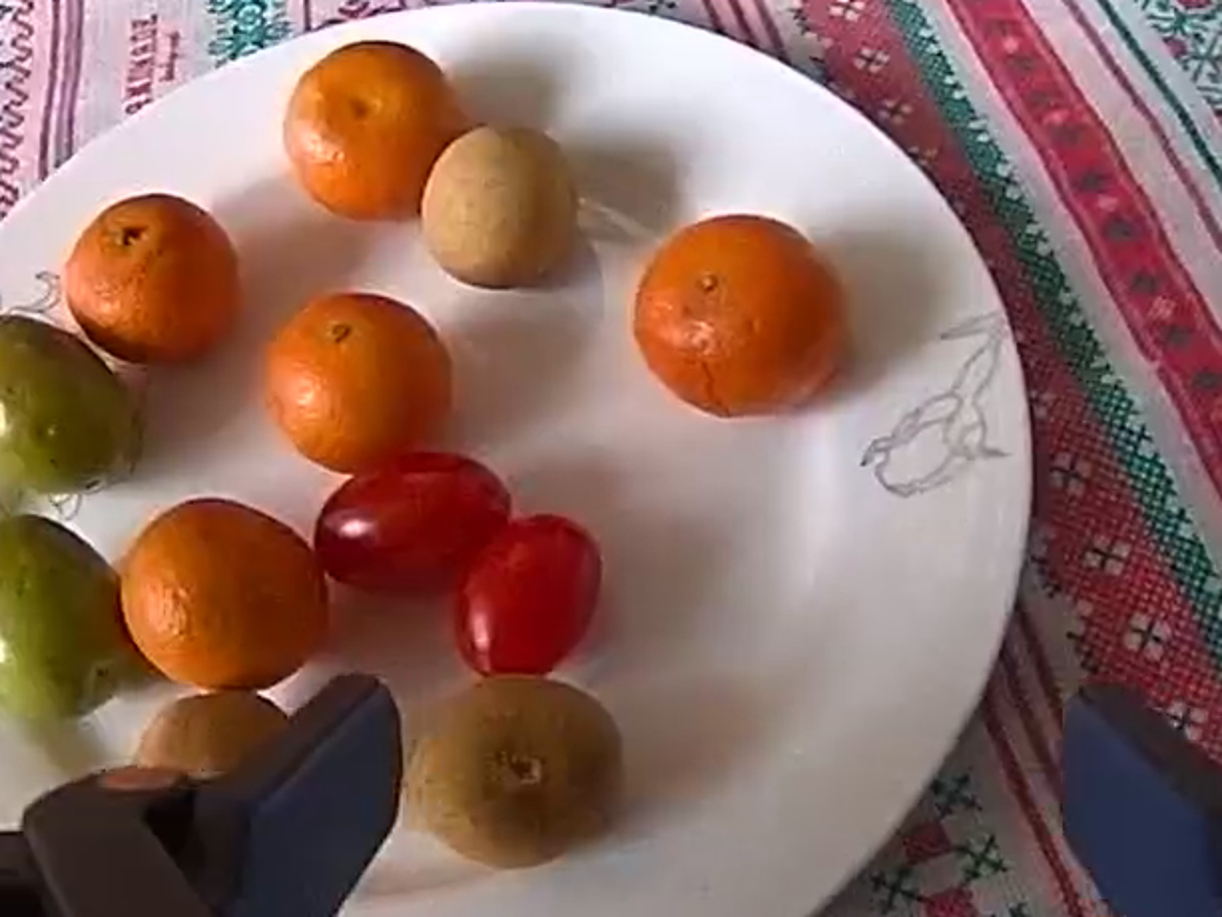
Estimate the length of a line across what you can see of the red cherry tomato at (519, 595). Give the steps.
Real size: about 2.0 cm
Edge pixels: (457, 595), (597, 595)
Size in pixels = 597 - 457 = 140 px
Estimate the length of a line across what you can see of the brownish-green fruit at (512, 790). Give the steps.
Real size: about 2.6 cm
Edge pixels: (512, 676), (512, 868)
Size in pixels = 868 - 676 = 192 px
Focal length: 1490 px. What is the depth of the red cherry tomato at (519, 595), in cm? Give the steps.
Depth = focal length * real size / size in pixels = 1490 * 2.0 / 140 = 21.3 cm
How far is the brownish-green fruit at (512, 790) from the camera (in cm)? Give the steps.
Depth = focal length * real size / size in pixels = 1490 * 2.6 / 192 = 20.2 cm
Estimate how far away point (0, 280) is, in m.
0.266
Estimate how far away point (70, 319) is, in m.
0.262
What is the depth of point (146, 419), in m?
0.252
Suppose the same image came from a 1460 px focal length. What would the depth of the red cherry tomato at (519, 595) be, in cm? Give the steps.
Depth = focal length * real size / size in pixels = 1460 * 2.0 / 140 = 20.9 cm
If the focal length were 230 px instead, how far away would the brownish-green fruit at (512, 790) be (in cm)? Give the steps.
Depth = focal length * real size / size in pixels = 230 * 2.6 / 192 = 3.1 cm
